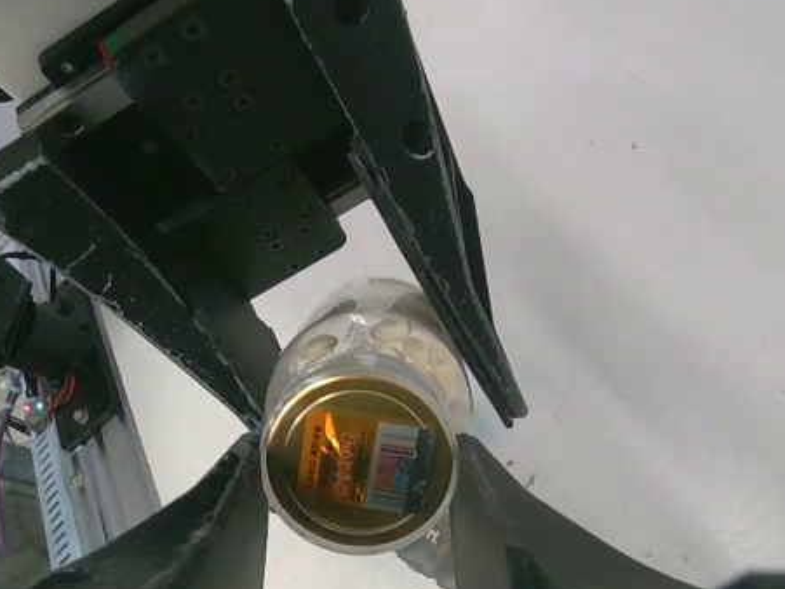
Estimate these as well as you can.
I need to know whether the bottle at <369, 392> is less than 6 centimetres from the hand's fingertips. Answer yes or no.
Yes
